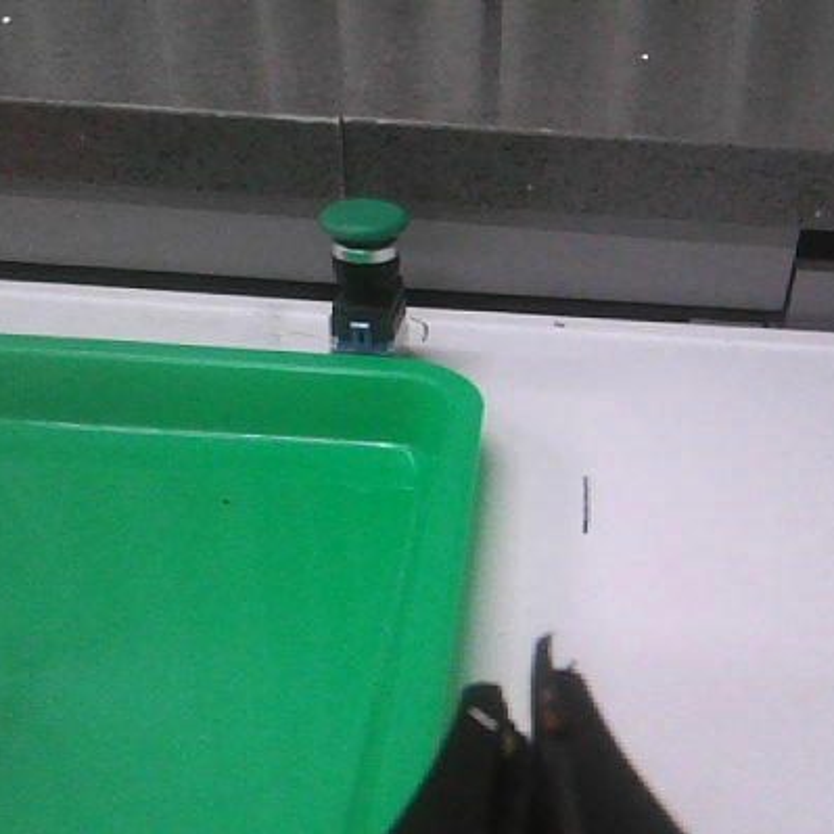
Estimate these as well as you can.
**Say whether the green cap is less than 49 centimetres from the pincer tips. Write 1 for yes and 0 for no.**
1

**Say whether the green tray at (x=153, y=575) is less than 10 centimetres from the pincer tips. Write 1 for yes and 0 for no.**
0

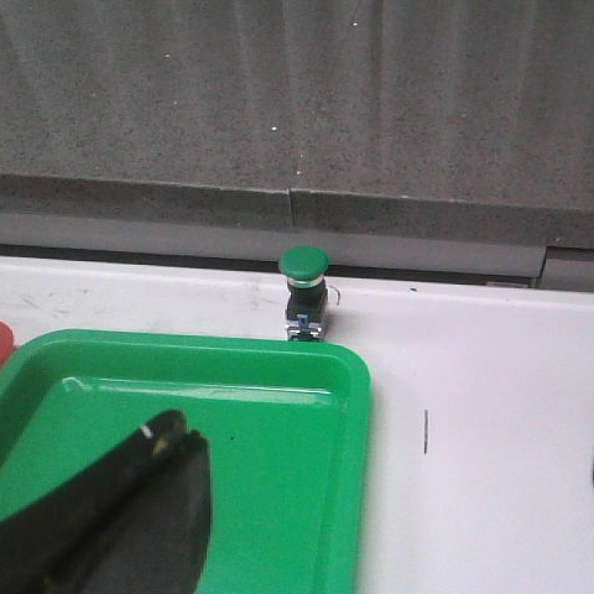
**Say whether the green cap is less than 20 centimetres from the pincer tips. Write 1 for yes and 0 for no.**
0

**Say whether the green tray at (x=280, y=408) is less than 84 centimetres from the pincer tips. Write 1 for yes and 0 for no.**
1

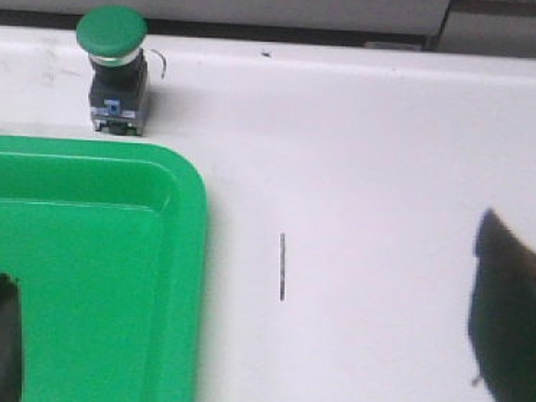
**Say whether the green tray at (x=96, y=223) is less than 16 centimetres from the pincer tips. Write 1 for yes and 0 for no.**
0

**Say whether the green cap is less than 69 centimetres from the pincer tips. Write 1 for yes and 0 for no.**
1

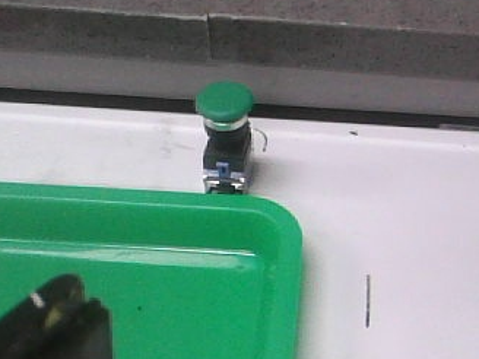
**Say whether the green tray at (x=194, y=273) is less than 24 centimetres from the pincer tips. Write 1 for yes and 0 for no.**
0

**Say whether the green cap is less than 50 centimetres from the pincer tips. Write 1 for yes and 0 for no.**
1

